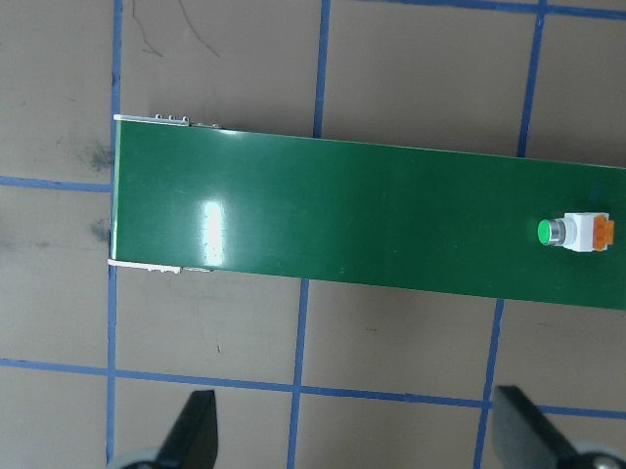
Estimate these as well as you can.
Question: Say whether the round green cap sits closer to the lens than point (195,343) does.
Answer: Yep

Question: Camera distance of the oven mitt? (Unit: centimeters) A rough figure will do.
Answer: Not in frame

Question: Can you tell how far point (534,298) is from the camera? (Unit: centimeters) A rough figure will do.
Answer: 48

